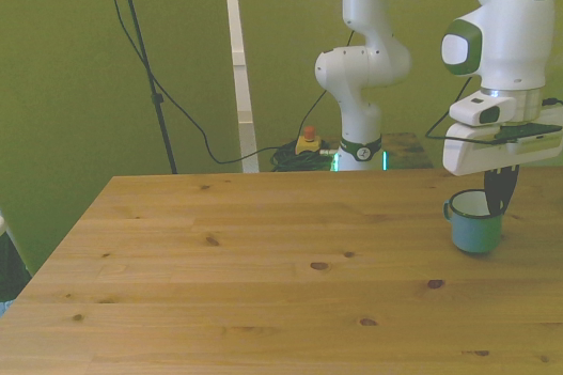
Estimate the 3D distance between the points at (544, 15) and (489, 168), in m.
0.225
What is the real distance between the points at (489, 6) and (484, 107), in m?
0.140
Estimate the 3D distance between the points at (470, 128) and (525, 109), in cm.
7.8
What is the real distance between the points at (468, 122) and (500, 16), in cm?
14.5
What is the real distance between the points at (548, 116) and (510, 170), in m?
0.096
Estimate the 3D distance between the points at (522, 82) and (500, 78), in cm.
3.0
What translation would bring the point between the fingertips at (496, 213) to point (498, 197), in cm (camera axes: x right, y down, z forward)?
-0.9, -2.7, -2.6
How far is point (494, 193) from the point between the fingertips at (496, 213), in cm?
4.7
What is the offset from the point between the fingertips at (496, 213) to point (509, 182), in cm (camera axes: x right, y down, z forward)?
0.5, -5.1, -3.3
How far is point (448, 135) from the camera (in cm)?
64.5
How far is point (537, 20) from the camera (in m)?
0.552
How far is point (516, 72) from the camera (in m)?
0.583
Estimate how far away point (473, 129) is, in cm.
61.2
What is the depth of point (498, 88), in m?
0.611
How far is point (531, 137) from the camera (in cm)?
65.0
